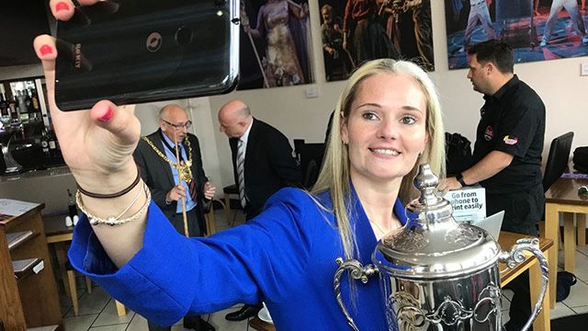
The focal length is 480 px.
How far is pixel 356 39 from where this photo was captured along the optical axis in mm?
4688

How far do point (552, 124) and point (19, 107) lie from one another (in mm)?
5344

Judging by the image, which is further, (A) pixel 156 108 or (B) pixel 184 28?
(A) pixel 156 108

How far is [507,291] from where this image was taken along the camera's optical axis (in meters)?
3.25

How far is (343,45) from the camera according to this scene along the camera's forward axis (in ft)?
15.8

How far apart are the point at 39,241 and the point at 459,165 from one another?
2917 mm

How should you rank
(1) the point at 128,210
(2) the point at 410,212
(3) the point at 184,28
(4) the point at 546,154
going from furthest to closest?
(4) the point at 546,154 → (2) the point at 410,212 → (1) the point at 128,210 → (3) the point at 184,28

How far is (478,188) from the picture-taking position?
6.18 feet

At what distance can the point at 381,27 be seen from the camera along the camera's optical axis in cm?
450

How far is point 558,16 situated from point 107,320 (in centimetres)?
402

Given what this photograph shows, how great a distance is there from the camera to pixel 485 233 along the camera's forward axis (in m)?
0.85

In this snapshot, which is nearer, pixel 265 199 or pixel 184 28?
pixel 184 28

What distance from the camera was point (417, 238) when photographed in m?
0.82

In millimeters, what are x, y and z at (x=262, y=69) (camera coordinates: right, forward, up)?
(-358, 5477, 1084)

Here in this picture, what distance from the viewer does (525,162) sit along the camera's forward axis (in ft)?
8.64

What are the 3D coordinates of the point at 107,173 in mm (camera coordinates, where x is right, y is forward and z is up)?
(-240, 622, -10)

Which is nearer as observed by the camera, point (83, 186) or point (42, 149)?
point (83, 186)

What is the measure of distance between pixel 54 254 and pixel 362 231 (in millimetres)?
4168

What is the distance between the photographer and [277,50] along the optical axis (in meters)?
5.32

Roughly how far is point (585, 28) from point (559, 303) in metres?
1.99

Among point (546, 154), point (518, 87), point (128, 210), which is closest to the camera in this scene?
point (128, 210)

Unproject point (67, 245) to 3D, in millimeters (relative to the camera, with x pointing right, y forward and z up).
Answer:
(-1906, 4082, -677)
